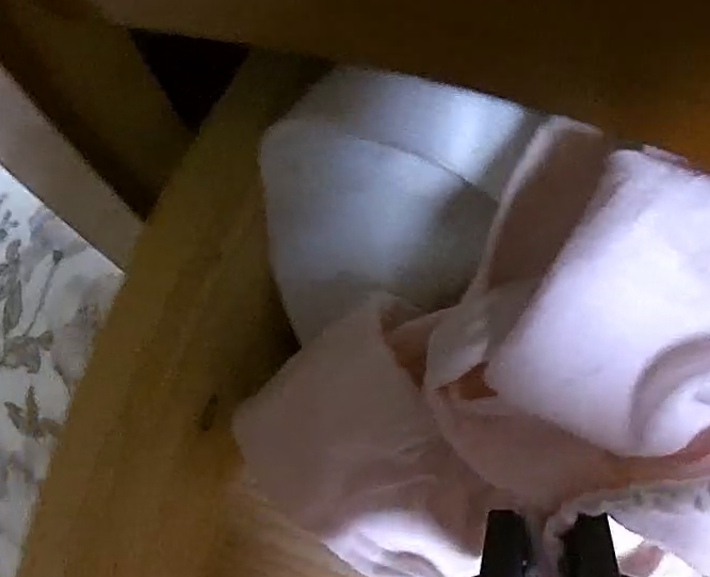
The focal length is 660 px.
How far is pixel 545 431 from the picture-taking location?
0.326 ft

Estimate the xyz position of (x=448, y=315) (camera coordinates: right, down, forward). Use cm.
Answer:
(1.5, 0.4, 10.6)

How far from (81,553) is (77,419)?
0.84 inches

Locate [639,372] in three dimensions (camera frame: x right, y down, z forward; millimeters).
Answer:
(40, 12, 86)

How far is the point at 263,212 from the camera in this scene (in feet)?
0.385

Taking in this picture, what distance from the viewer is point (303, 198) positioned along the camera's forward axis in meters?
0.116

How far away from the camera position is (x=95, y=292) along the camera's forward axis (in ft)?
1.280

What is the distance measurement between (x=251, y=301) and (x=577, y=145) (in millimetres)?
68

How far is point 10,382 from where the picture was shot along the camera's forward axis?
38.5 cm

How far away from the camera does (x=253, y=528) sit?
0.484 feet

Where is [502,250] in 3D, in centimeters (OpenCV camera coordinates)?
(2.3, -0.6, 10.0)

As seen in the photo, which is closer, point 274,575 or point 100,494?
point 100,494

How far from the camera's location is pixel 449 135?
0.107m

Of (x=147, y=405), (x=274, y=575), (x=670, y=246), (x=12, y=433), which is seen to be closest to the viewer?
(x=670, y=246)

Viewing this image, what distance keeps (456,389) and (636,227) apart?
0.040 meters

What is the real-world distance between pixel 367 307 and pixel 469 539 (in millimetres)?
46

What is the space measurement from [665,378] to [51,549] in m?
0.098

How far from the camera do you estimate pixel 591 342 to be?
87mm

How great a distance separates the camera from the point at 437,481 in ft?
0.366

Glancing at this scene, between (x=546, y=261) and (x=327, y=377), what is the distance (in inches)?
1.76

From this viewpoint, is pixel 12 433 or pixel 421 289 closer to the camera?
pixel 421 289

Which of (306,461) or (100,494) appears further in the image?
(306,461)

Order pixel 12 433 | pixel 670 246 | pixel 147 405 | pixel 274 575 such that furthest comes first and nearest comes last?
pixel 12 433 → pixel 274 575 → pixel 147 405 → pixel 670 246
